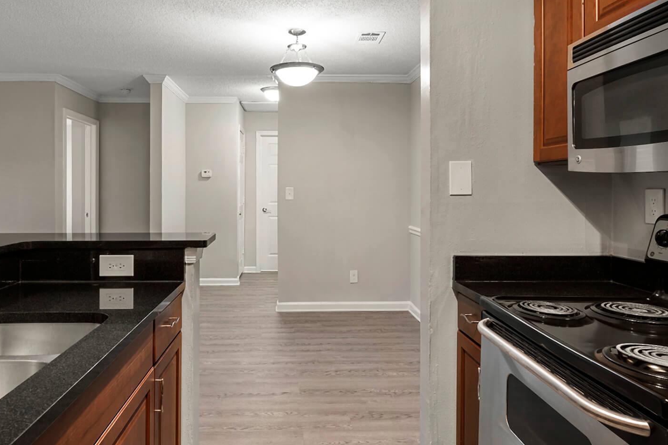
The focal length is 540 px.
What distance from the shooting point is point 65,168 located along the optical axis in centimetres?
565

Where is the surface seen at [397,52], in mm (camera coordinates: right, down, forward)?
(532, -1461, 4584)

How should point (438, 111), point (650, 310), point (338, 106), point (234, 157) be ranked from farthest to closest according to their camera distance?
1. point (234, 157)
2. point (338, 106)
3. point (438, 111)
4. point (650, 310)

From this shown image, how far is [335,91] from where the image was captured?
17.8ft

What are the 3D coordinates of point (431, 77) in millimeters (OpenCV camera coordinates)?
(376, -568, 2100)

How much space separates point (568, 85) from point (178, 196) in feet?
17.0

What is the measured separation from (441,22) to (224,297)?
476cm

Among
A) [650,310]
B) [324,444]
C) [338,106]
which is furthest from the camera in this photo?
[338,106]

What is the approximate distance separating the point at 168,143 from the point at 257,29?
2.34m

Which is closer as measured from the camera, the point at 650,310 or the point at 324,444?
the point at 650,310

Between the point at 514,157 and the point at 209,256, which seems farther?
the point at 209,256

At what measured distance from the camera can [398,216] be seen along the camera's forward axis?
5571mm

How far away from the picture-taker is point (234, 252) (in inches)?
276

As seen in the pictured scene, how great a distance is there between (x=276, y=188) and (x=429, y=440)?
16.9 feet

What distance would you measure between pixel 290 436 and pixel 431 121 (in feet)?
5.62

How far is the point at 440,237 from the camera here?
215cm

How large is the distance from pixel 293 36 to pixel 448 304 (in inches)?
106

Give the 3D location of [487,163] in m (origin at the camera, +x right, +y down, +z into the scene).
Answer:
(0.60, -0.24, 2.16)

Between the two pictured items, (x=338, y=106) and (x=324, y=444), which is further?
(x=338, y=106)

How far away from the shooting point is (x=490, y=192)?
7.10 ft

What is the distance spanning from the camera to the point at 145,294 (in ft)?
5.98

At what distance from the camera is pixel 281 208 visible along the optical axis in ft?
17.8

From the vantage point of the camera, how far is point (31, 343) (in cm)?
153
